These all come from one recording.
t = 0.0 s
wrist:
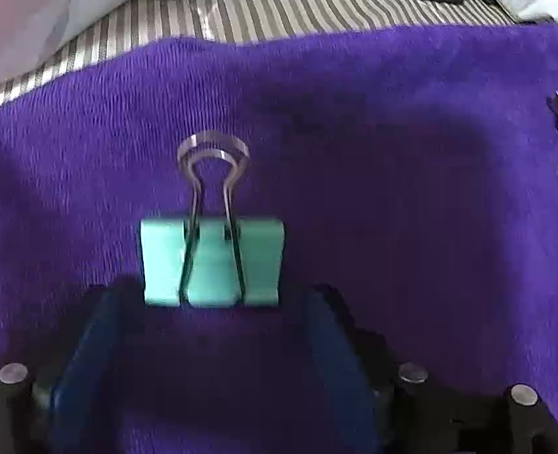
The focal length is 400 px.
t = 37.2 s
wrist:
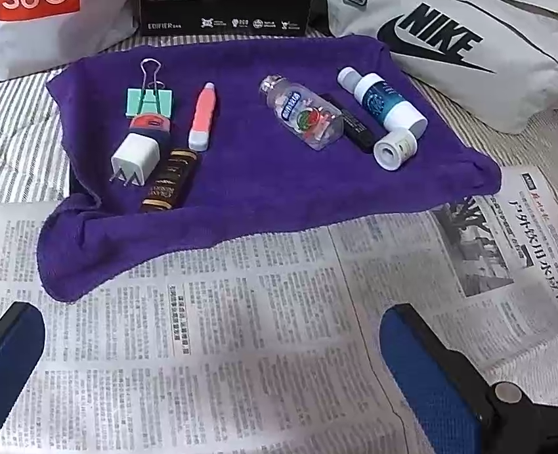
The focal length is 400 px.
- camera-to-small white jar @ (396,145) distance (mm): 334
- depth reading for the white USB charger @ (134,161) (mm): 281
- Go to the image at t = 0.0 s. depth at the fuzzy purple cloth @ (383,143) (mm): 158
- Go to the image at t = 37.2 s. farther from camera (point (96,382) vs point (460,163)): point (460,163)
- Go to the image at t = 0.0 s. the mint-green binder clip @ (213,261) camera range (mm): 115
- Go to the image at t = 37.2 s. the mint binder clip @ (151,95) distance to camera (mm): 336
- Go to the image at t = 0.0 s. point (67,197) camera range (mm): 116
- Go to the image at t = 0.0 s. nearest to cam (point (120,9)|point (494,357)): point (494,357)
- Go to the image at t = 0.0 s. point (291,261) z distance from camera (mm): 134
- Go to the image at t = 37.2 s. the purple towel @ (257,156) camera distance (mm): 336
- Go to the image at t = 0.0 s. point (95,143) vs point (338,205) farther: point (338,205)
